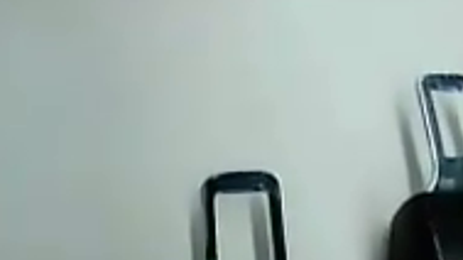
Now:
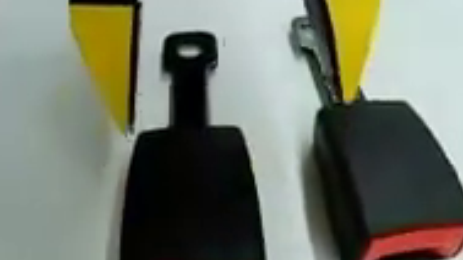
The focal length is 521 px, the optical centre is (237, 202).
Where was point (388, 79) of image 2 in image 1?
out of view
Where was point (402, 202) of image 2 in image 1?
out of view
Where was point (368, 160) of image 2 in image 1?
out of view
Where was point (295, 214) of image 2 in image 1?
out of view
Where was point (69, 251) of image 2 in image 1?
out of view
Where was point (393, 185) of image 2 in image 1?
out of view
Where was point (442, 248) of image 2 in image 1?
out of view
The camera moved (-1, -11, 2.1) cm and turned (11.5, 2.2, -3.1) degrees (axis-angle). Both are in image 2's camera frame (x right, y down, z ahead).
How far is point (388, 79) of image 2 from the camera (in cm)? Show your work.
In image 1: out of view, so can't triangulate
Depth ≈ 26.7 cm
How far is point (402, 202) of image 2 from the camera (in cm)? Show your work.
In image 1: out of view, so can't triangulate
Depth ≈ 18.7 cm
